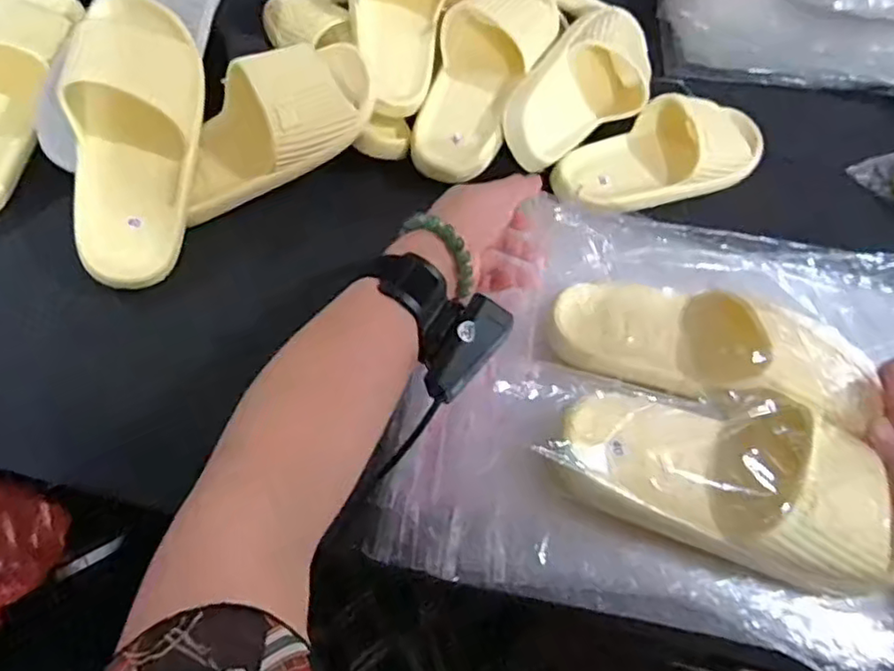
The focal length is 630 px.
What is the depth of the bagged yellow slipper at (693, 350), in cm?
48.7
